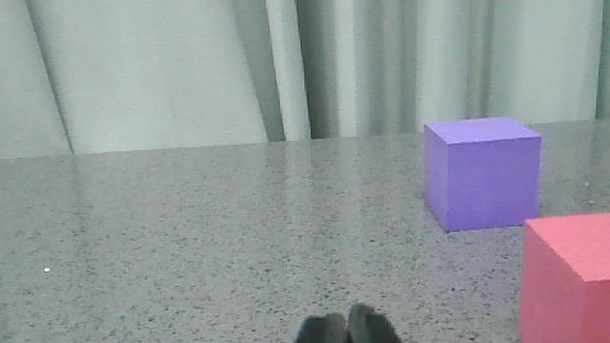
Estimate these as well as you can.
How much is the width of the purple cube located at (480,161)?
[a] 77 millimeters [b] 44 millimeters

[a] 77 millimeters

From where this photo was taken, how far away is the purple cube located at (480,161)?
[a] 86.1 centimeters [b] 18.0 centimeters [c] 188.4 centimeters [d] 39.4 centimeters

[d] 39.4 centimeters

